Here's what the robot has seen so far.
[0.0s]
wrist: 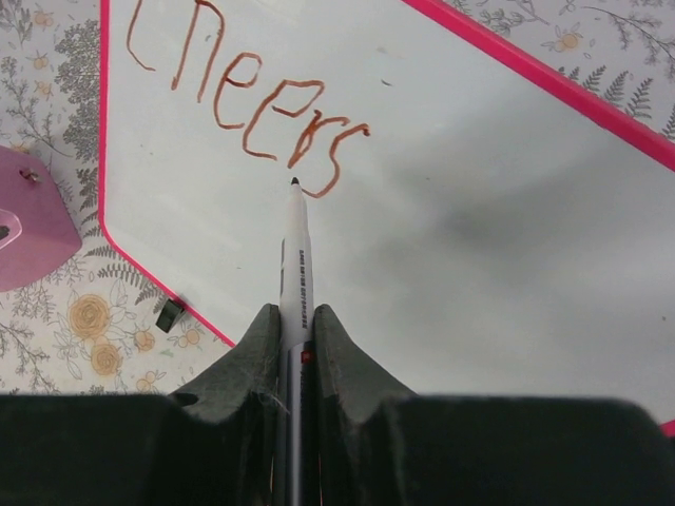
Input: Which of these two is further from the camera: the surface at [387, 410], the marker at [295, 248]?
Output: The marker at [295, 248].
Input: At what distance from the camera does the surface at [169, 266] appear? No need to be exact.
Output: 342 mm.
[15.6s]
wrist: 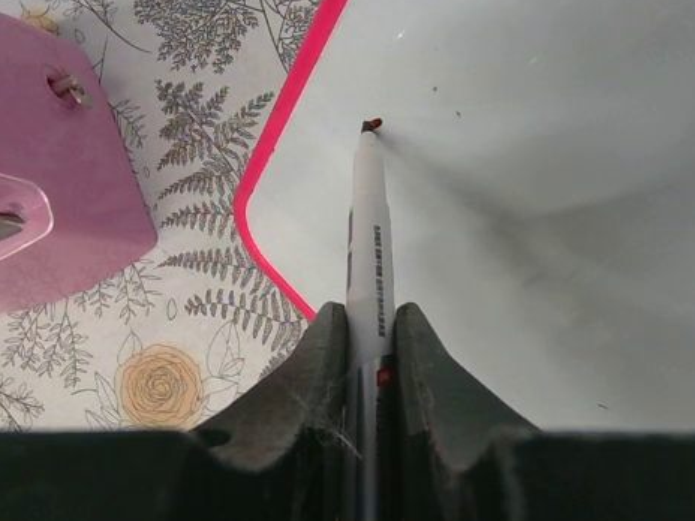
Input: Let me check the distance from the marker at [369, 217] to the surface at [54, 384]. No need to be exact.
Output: 212 mm.
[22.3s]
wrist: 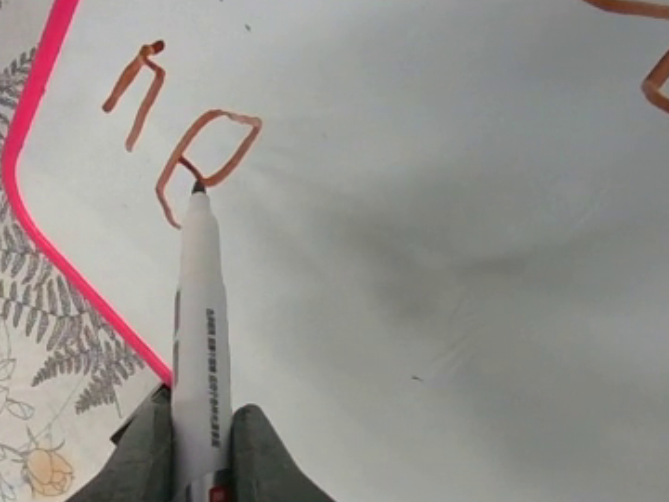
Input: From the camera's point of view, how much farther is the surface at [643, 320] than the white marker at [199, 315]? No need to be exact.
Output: 25 mm.
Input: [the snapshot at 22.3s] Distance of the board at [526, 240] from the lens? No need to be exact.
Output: 169 mm.
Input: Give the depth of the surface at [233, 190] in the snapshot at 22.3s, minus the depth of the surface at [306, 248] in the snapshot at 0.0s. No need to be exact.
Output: 53 mm.
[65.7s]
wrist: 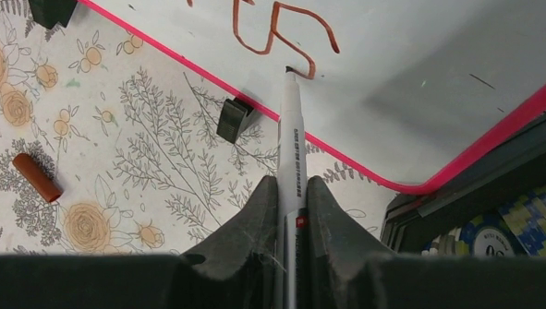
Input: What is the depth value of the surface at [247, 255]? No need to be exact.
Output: 79 mm.
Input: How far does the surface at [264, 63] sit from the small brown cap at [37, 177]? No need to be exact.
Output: 216 mm.
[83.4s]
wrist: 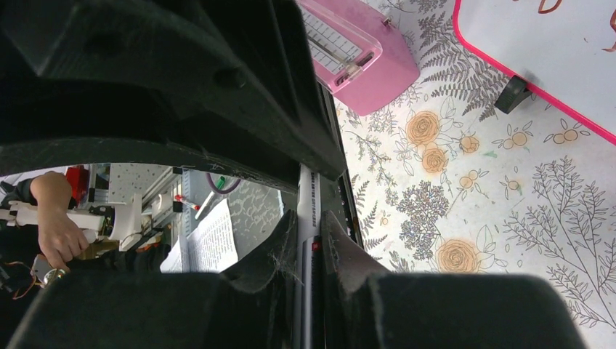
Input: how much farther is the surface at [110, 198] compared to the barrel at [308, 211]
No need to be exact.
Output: 1805 mm.
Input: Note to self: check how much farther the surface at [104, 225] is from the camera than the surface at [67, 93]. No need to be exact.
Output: 862 mm.
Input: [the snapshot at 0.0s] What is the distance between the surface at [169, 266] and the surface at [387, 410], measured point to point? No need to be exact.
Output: 333 mm.
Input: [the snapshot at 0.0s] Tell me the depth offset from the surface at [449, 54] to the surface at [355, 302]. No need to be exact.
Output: 89 mm.
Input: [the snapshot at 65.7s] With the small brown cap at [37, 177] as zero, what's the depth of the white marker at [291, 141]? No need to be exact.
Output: -165 mm.
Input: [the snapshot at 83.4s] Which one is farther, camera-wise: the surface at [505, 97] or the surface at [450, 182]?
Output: The surface at [450, 182].
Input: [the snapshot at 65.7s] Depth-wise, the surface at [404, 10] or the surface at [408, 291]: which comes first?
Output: The surface at [408, 291].
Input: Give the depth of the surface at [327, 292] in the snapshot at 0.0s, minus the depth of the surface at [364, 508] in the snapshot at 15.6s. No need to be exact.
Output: 177 mm.
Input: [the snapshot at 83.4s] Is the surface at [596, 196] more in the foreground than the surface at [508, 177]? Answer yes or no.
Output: Yes.
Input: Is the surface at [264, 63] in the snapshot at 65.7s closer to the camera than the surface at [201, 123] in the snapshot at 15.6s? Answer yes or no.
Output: Yes.
